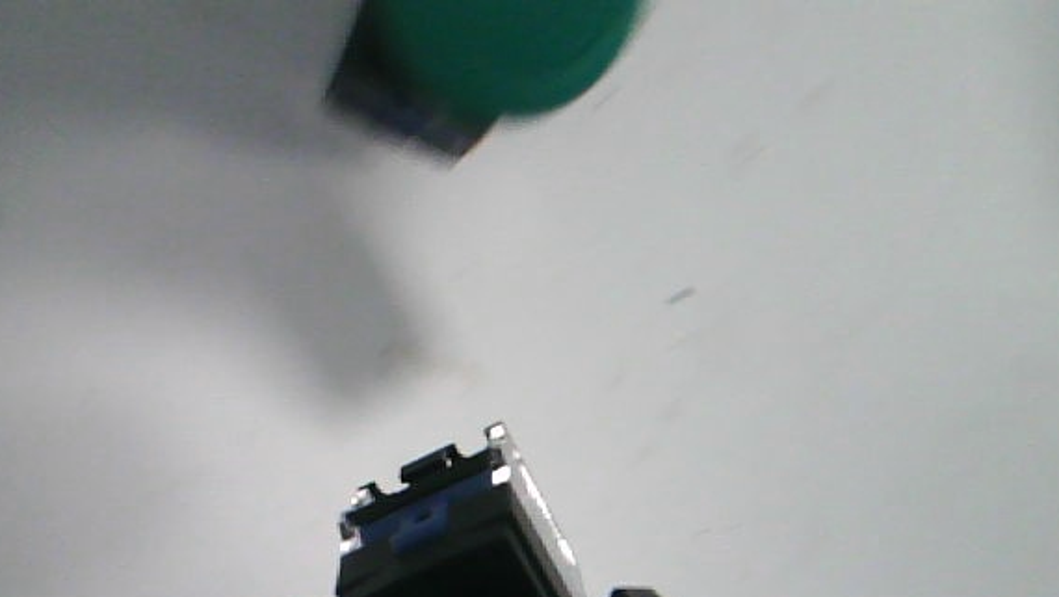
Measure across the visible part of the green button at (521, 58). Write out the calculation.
Actual size ≈ 3.3 cm
Opposite edges: (389, 58), (614, 58)
Size in pixels = 614 - 389 = 225 px
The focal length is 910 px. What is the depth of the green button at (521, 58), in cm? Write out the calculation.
Depth = focal length · actual size / size in pixels = 910 · 3.3 / 225 = 13.3 cm
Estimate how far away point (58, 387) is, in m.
0.20
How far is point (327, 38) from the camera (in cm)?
19.3
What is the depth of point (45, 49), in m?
0.18
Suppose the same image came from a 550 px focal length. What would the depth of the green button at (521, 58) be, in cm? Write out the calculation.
Depth = focal length · actual size / size in pixels = 550 · 3.3 / 225 = 8.1 cm
